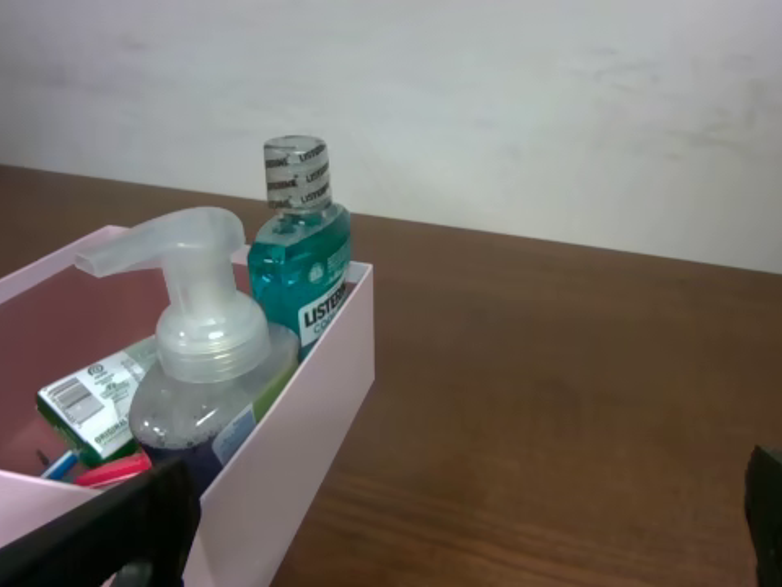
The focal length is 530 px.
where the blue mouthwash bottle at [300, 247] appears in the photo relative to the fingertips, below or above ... above
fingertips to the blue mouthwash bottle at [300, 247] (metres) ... 0.195
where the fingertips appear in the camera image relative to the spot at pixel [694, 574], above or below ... above
